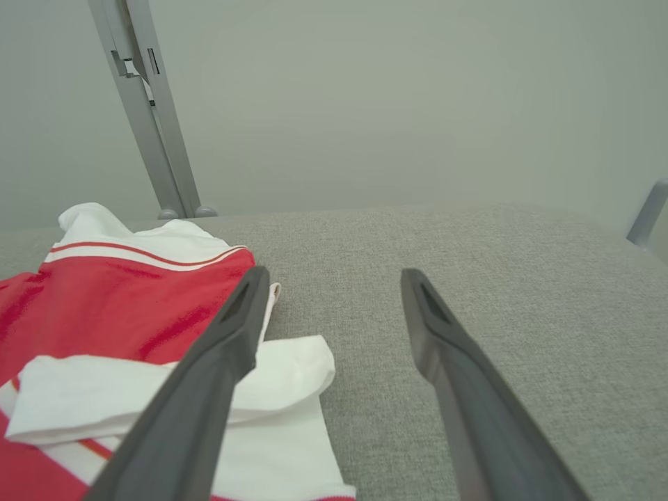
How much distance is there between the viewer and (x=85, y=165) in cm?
56.7

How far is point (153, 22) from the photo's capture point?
47.0cm

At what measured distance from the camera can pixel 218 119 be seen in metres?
0.554

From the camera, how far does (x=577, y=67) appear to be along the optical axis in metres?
0.567

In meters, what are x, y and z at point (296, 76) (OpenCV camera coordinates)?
(-0.059, -0.271, 0.531)

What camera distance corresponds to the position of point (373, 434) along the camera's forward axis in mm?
159

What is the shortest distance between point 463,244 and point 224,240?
20.5cm

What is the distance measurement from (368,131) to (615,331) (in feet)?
1.538

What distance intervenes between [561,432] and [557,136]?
0.633 meters

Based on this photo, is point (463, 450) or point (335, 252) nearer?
point (463, 450)

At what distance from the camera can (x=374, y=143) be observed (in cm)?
60.5

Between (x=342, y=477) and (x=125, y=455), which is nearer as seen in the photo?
(x=125, y=455)

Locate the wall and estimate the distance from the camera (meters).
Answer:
(434, 105), 0.579 meters

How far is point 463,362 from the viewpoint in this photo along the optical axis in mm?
75

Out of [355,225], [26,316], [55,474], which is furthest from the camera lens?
[355,225]

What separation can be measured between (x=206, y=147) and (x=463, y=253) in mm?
473

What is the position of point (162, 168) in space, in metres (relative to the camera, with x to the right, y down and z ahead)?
(-0.301, -0.144, 0.590)

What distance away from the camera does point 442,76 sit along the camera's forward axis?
1.816 ft
